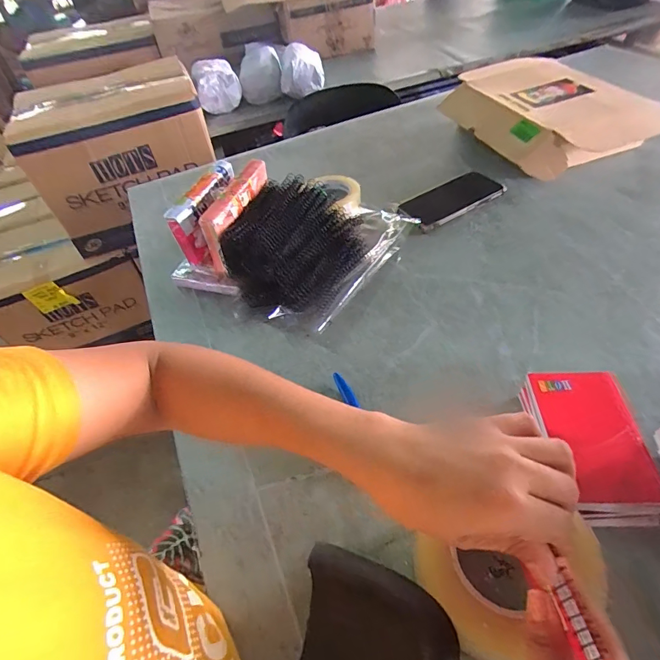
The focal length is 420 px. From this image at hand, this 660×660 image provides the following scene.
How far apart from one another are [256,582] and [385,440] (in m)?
0.217

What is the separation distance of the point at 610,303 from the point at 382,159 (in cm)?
52.3

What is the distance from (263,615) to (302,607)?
33 millimetres

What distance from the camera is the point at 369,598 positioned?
299mm

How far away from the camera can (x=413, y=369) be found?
487 millimetres

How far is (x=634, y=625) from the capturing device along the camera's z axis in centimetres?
31.7

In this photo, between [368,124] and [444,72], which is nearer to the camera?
[368,124]

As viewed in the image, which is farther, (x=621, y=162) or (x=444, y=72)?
(x=444, y=72)

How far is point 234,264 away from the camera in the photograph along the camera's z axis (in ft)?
1.929

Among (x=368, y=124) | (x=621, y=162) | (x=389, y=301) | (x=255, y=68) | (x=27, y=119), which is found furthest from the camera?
(x=255, y=68)

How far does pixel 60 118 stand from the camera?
1.195 meters

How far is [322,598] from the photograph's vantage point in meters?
0.307

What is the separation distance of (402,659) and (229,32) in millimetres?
2224

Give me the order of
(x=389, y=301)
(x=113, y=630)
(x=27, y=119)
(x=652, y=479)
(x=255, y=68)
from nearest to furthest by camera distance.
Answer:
(x=113, y=630) → (x=652, y=479) → (x=389, y=301) → (x=27, y=119) → (x=255, y=68)

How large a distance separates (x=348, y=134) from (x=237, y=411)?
82.4cm

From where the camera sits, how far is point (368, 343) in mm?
528

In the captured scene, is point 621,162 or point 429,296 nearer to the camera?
point 429,296

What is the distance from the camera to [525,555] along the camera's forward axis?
230mm

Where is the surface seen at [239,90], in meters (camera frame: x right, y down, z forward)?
(-0.304, -0.807, 1.404)

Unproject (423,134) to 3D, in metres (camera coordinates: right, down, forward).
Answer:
(0.197, -0.411, 0.876)

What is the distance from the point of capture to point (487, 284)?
1.934ft

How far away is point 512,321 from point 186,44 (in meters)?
2.038

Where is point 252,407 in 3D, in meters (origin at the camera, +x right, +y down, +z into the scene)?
(-0.053, 0.053, 0.288)
